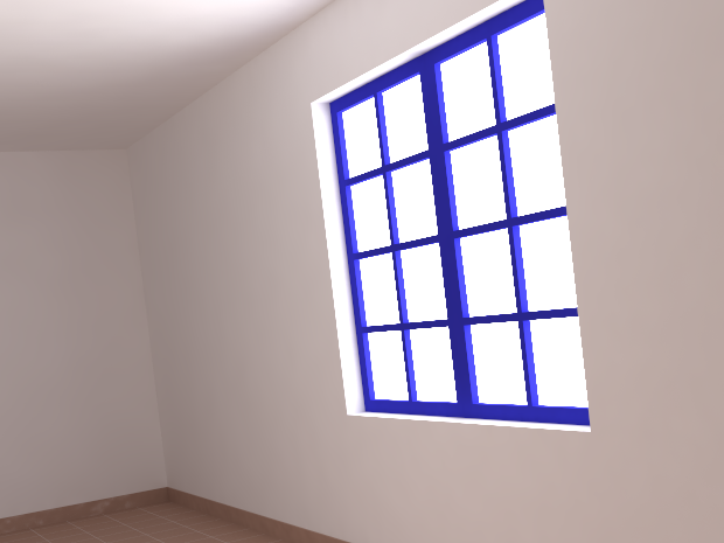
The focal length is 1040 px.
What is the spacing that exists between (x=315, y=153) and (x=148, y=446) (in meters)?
3.35

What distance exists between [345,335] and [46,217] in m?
3.22

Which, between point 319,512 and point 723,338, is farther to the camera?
point 319,512

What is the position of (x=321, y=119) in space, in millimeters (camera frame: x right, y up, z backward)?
(-181, 690, -4802)

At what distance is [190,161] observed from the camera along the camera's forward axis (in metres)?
6.28

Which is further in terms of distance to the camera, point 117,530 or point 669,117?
point 117,530

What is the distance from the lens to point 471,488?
12.6 feet

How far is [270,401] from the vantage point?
5.53 m

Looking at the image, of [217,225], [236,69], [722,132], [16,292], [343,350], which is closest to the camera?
[722,132]

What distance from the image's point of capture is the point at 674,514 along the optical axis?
291 cm

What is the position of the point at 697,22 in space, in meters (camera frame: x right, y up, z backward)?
(0.88, 0.65, -2.72)

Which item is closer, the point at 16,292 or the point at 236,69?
the point at 236,69

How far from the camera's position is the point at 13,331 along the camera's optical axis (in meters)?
6.98

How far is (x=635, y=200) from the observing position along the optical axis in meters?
2.97

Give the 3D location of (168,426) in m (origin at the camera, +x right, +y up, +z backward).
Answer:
(-1.33, -1.08, -7.19)

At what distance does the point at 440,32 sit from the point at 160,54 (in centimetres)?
178

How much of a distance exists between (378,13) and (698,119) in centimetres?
177

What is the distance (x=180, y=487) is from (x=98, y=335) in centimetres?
119

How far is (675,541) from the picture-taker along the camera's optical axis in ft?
9.56

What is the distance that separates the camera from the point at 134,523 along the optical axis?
21.6 ft

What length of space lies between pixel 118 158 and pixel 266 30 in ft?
9.44

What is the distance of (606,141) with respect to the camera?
306 cm

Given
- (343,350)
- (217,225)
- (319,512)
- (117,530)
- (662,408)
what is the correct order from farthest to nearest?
(117,530) > (217,225) > (319,512) > (343,350) > (662,408)
